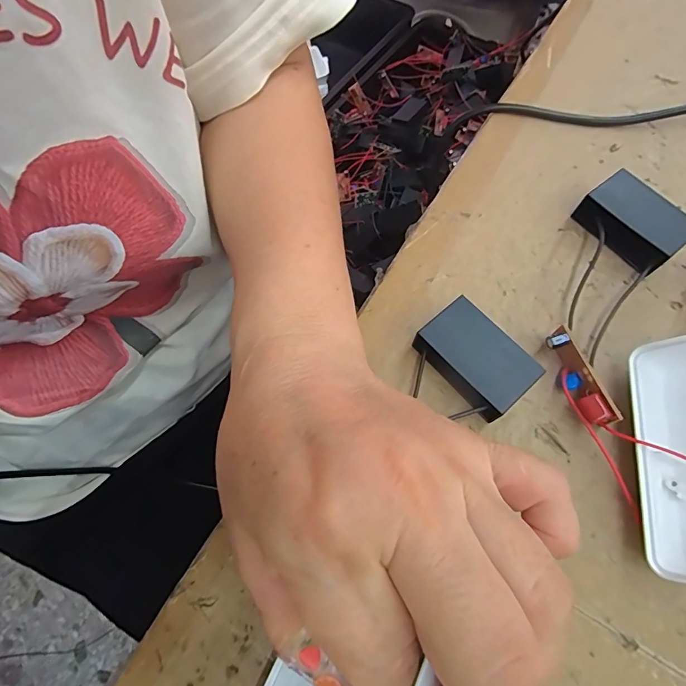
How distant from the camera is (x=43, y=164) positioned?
0.16 m

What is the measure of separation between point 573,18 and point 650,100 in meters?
0.09

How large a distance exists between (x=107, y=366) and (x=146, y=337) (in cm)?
2.7

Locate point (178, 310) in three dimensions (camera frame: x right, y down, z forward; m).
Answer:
(-0.105, -0.021, 0.271)

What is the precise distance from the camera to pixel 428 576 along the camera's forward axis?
91 mm

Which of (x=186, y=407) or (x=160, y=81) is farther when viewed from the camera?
(x=186, y=407)

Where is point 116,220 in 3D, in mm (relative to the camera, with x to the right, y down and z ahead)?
(-98, -53, 183)

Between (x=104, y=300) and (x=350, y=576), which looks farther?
(x=104, y=300)

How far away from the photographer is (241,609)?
159 millimetres

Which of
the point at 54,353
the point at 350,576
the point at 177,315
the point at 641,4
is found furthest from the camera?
the point at 641,4

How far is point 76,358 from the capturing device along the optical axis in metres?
0.24

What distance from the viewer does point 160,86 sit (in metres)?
0.17

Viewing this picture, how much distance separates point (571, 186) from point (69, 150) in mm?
245

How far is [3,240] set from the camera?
164mm

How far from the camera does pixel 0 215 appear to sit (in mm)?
160

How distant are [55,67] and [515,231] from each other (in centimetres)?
20.8

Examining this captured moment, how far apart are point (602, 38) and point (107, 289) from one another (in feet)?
1.17

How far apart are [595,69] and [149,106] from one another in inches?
11.01

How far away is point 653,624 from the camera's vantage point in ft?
0.51

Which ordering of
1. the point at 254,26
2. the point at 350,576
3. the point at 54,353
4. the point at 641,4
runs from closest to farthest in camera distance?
the point at 350,576, the point at 254,26, the point at 54,353, the point at 641,4

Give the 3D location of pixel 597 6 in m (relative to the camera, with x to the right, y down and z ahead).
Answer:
(0.183, -0.242, 0.304)

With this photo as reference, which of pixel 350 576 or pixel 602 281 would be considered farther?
pixel 602 281

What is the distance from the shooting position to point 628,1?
30.6 centimetres
